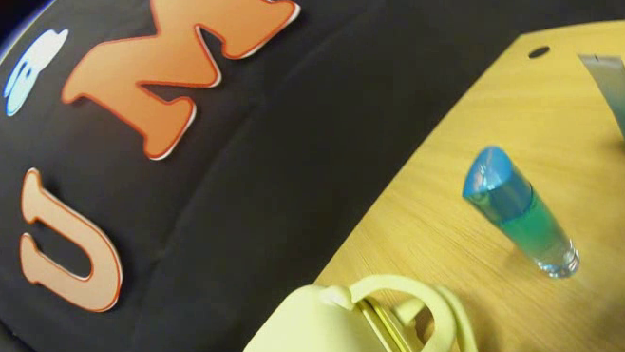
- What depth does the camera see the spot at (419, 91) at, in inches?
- 22.0 inches.
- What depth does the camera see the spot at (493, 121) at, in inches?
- 18.1 inches.
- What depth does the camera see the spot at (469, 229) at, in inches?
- 13.5 inches.
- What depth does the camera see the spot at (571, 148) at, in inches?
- 10.7 inches.
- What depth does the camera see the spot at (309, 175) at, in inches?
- 22.2 inches.
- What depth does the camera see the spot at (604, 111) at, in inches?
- 10.0 inches.
